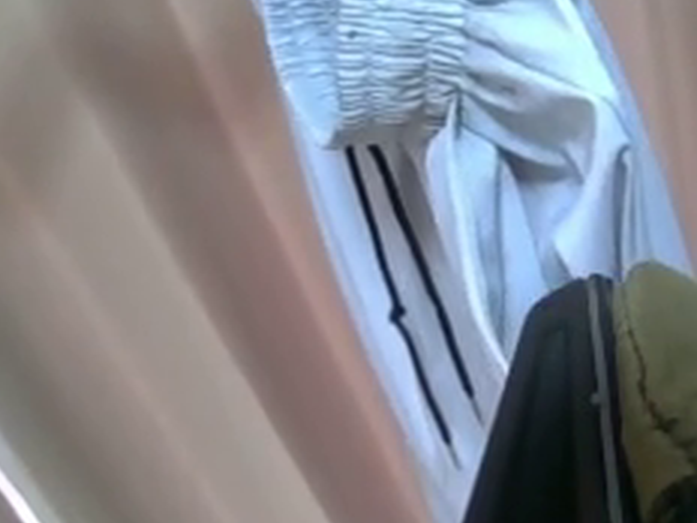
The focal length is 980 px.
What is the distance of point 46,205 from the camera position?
2.399 ft

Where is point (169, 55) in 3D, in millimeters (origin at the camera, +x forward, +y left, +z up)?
(709, 114, 136)

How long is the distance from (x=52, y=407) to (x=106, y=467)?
69 mm

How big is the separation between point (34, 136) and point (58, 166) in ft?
0.080

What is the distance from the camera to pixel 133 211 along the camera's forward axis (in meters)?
0.747

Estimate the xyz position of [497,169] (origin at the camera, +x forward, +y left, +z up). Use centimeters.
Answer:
(43.4, -6.6, 4.0)

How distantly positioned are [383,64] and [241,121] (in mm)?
282

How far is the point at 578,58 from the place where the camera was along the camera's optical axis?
0.389 m

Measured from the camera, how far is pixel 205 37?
2.336 feet

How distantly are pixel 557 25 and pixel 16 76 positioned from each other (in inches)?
16.42

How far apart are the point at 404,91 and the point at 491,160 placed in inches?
2.32

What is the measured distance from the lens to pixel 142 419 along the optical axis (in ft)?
2.679

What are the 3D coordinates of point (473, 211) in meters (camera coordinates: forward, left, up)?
(0.444, -0.057, 0.022)

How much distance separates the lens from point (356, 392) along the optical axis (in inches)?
33.92

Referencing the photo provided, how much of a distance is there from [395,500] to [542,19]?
611 mm

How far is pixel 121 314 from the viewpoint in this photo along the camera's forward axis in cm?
77.8

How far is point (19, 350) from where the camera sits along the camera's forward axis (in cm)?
76.2

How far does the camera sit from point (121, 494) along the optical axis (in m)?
0.834
